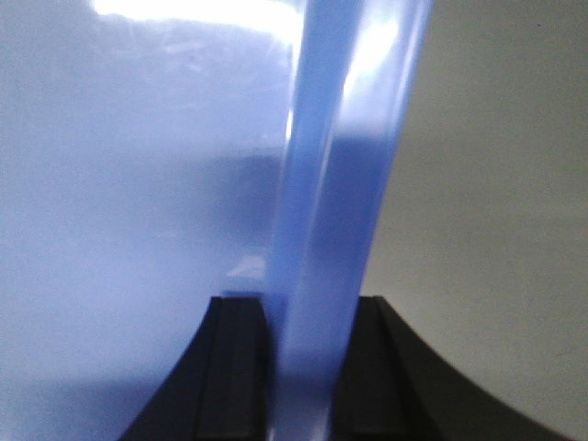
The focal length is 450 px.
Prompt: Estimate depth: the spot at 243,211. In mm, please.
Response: 134 millimetres.

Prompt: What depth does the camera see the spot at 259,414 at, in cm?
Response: 7.6 centimetres.

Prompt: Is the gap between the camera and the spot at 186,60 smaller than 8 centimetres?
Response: Nope.

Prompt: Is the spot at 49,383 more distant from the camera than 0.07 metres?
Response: Yep.

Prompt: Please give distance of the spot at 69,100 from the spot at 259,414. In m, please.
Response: 0.096 metres.

